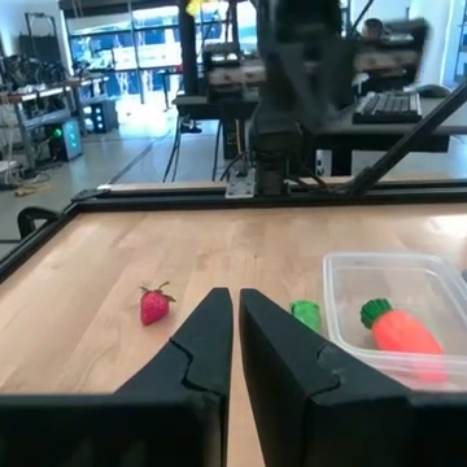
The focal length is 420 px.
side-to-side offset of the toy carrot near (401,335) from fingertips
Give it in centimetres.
About 15.8 cm right, I think.
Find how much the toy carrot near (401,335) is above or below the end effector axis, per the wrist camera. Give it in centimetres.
A correction of 14.0 cm down.
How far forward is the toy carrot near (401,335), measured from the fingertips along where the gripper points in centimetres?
20.4 cm more.
